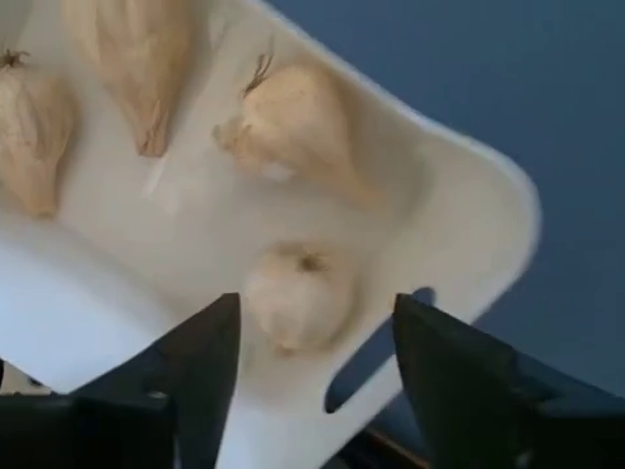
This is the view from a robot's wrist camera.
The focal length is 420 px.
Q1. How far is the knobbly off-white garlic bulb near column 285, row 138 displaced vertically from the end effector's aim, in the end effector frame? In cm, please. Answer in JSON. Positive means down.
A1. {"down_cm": -3.8}

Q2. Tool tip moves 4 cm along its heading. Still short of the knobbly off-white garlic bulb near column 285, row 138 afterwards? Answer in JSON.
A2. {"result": true}

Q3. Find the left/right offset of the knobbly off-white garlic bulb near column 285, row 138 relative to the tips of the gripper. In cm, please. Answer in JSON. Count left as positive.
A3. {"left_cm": 0.3}

